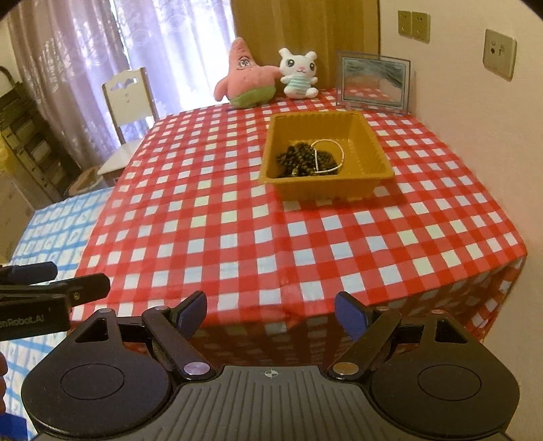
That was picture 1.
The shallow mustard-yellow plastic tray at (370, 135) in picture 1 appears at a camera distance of 441 millimeters.
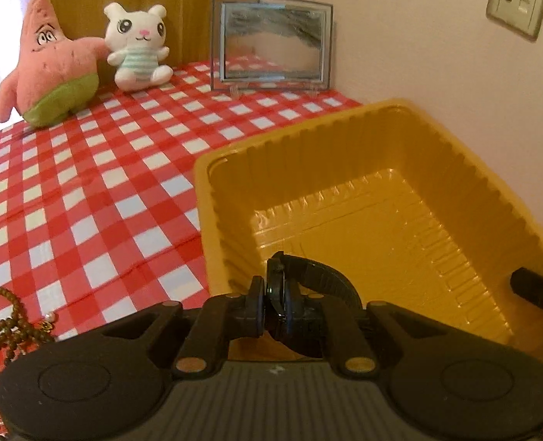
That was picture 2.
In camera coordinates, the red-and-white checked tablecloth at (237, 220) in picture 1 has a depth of 423 millimeters.
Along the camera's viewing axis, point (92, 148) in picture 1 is 1694 millimeters out.
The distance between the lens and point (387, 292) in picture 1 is 296 millimeters.
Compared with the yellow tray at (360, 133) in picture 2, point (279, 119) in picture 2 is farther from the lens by 164 millimeters.
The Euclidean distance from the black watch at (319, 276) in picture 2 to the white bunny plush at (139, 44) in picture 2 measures 486 millimeters.
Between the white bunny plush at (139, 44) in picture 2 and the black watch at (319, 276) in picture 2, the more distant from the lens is the white bunny plush.
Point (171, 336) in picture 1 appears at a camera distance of 71 millimeters.
